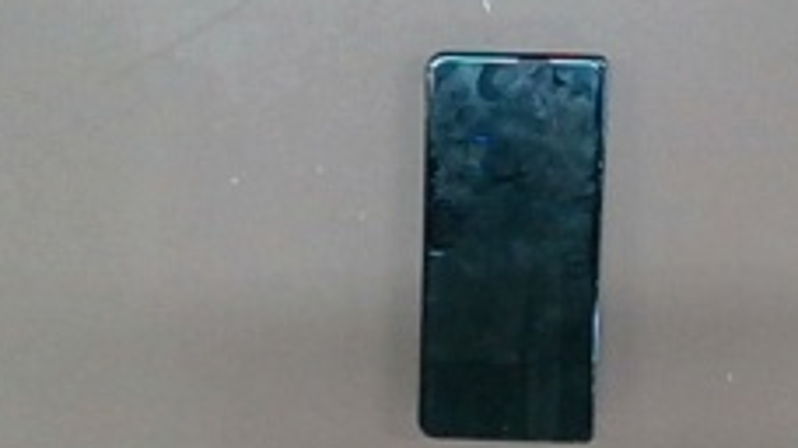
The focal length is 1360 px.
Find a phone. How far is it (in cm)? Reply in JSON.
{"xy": [516, 124], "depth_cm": 53.7}
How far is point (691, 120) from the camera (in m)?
0.55
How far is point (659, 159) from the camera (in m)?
0.55
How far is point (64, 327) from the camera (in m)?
0.56
